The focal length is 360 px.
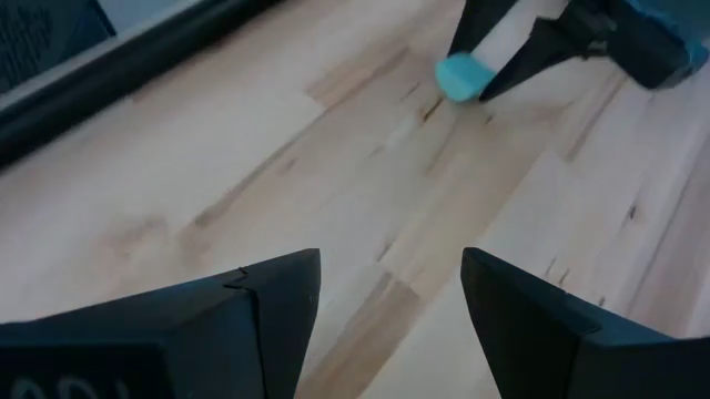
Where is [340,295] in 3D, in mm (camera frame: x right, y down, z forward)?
(-10, 50, 196)

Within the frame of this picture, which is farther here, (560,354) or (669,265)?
(669,265)

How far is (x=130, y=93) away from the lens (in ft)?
0.74

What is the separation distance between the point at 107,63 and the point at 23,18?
0.54 metres

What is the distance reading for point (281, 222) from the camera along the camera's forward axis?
208 millimetres

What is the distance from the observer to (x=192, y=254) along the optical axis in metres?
0.19

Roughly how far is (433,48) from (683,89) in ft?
0.72

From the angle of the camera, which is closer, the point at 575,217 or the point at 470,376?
the point at 470,376

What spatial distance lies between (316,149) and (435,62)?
121 millimetres

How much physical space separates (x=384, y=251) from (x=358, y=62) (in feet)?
0.47

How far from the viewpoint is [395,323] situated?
7.65 inches

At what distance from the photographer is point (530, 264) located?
0.22m

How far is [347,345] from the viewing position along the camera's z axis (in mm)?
187

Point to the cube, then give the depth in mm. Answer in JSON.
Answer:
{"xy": [460, 78], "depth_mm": 246}

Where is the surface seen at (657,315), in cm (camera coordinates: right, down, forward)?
(18.3, 6.9, 21.7)

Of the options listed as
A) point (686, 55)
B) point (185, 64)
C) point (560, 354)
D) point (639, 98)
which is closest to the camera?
point (560, 354)

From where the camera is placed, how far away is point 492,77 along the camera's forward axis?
25.0 centimetres

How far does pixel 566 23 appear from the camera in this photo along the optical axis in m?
0.19
